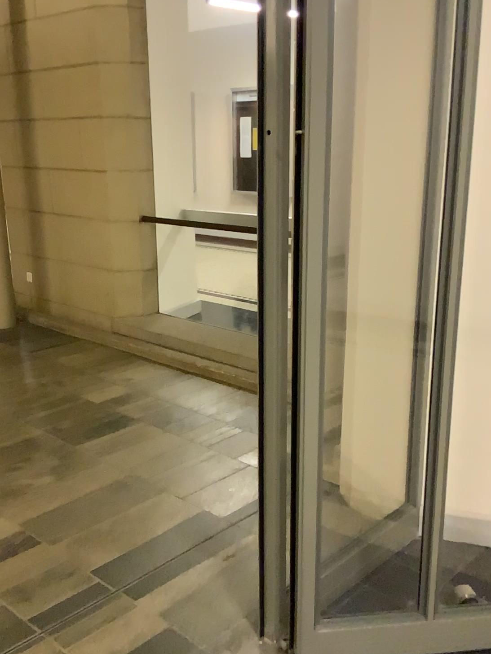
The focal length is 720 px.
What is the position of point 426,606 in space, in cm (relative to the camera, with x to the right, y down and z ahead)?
(55, 86, 220)

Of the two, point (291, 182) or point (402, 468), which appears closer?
point (291, 182)

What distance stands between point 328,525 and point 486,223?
98 centimetres

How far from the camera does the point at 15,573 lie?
2.62m

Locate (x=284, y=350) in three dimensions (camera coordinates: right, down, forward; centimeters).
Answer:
(11, 7, 197)

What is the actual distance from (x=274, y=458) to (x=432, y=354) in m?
0.53

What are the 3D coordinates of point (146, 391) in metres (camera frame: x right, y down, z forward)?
(-0.62, 0.40, 4.47)

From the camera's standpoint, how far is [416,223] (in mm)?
1842

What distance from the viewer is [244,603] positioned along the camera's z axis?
244 cm

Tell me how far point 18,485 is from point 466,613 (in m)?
2.04

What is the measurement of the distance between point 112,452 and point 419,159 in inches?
93.8

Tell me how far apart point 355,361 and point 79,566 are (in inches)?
55.0

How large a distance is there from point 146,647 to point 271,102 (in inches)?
65.8

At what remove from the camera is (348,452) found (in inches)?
80.6

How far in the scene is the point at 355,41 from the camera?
8.79 ft

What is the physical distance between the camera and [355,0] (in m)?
2.64

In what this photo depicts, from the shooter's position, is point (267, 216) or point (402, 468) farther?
point (402, 468)

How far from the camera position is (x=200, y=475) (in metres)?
3.38

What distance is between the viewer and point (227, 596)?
2476 millimetres

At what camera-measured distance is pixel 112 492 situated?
3.21m
